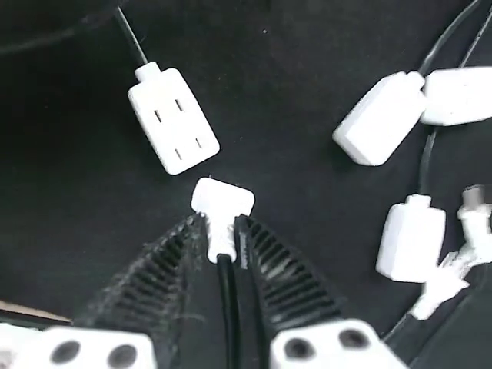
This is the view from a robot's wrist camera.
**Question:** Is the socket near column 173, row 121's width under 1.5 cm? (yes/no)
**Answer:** no

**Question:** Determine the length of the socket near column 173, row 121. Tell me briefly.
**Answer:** close to 5.4 cm

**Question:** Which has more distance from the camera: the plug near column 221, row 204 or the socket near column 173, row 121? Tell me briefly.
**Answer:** The farther one is the socket.

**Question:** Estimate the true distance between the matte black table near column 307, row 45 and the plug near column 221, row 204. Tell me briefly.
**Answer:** About 11.4 cm, straight-line.

